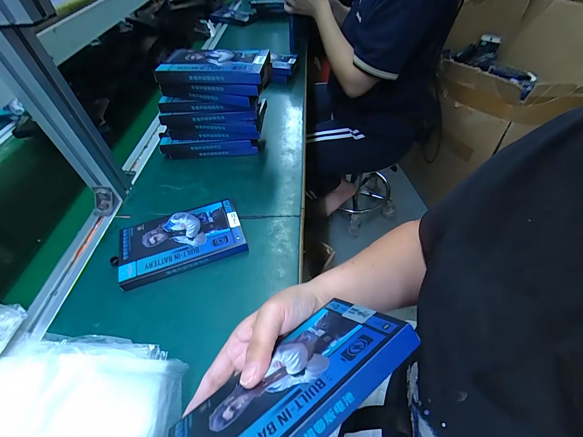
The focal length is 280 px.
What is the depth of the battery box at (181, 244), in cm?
40.1
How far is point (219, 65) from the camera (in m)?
0.444
